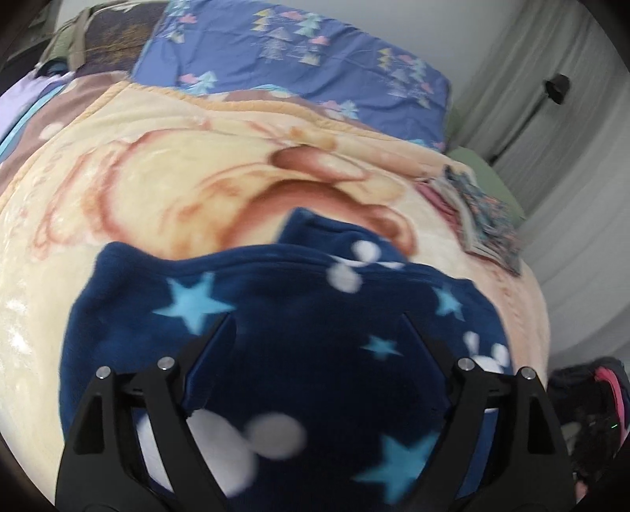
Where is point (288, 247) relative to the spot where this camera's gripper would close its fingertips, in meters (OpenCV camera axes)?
(-0.021, -0.037, 0.061)

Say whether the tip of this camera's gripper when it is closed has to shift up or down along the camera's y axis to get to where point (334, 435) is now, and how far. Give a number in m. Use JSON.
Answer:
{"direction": "down", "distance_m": 0.079}

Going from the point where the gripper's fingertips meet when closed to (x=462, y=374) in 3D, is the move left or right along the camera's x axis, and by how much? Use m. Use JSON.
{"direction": "right", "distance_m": 0.052}

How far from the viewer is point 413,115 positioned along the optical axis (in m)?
0.976

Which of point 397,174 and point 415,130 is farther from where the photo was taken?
point 415,130

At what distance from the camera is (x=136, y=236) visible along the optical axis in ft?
0.613

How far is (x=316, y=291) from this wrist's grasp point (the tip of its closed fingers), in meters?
0.050

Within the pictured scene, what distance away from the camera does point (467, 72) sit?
1.006 meters

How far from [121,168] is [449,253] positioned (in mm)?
512

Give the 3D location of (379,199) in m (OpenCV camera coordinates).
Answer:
(0.109, -0.088, 0.403)

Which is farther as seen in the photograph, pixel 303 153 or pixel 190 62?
pixel 190 62

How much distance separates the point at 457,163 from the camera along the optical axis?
0.728 meters

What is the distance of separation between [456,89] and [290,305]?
170.4 cm

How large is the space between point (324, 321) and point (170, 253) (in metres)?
0.155

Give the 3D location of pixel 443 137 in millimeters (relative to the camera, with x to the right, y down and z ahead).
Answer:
(658, -586, 1043)

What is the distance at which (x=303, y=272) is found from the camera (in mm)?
183

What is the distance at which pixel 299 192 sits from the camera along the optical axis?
1.086 feet

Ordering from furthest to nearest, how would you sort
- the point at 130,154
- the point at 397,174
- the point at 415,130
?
the point at 415,130 > the point at 397,174 > the point at 130,154

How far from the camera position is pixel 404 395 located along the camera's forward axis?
0.448 feet

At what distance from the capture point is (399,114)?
0.959 m

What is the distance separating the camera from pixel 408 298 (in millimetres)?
210

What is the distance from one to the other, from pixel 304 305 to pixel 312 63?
1.023 m

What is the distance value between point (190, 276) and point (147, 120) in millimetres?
392

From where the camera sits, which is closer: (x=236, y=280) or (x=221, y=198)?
(x=236, y=280)

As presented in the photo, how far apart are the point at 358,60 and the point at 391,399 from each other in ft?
3.861

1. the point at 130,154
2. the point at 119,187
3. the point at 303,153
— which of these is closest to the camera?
the point at 119,187

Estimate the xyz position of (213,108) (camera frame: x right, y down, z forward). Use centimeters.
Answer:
(-27.6, -38.0, 52.9)
